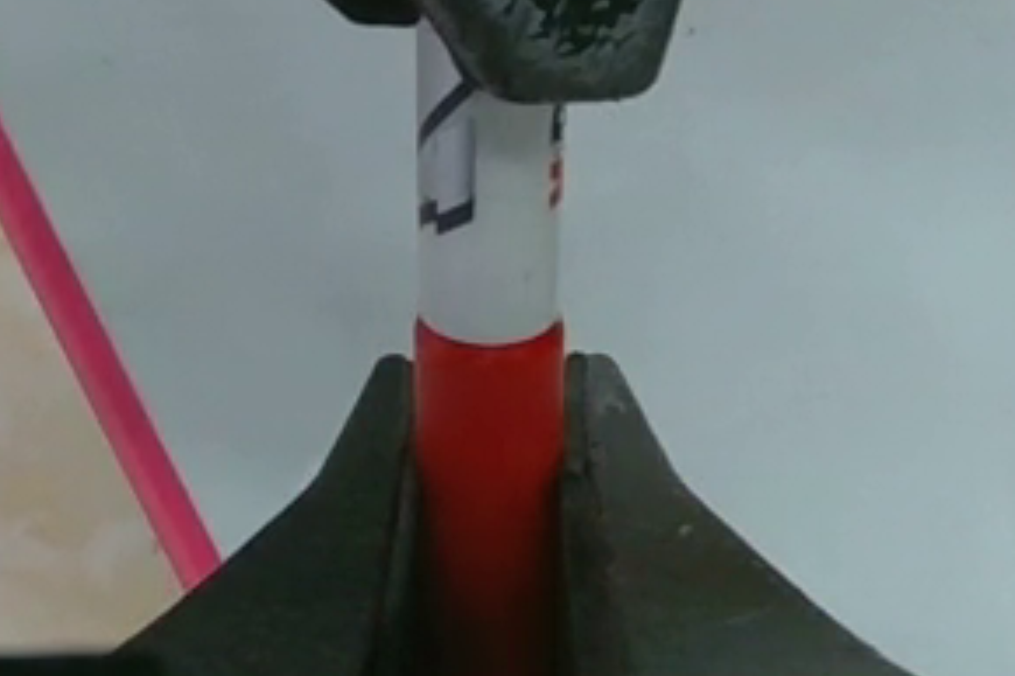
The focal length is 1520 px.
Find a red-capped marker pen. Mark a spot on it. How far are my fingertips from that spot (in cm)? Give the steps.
Where the fingertips would meet: pixel (504, 393), depth ≈ 14.9 cm
Red-capped marker pen: pixel (484, 141), depth ≈ 9.9 cm
Forward = object depth - fingertip depth = 9.9 - 14.9 = -5.0 cm
Right of the fingertips ≈ -0.1 cm
Down from the fingertips ≈ -2.3 cm
Total distance = √(forward² + right² + down²) = √((-5.0)² + (-0.1)² + (-2.3)²) = 5.5 cm
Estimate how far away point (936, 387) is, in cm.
29.9
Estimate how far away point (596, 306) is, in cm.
27.3
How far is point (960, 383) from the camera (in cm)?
30.1
